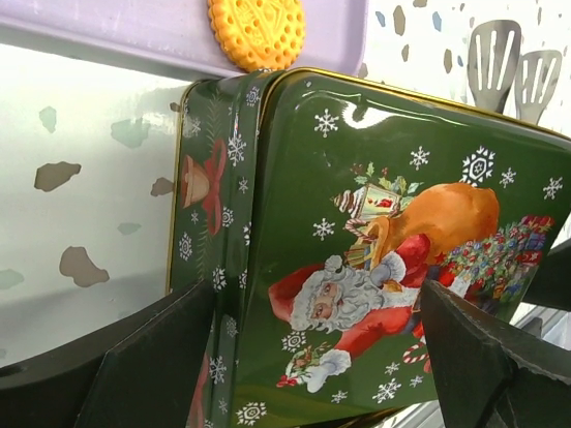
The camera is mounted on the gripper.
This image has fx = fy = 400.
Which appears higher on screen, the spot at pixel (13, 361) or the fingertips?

The fingertips.

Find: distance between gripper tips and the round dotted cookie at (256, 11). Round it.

About 0.12 m.

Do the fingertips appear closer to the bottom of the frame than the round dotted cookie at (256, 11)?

Yes.

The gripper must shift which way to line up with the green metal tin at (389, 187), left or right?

Right.

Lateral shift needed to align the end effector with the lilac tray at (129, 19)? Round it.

0.07 m to the left.

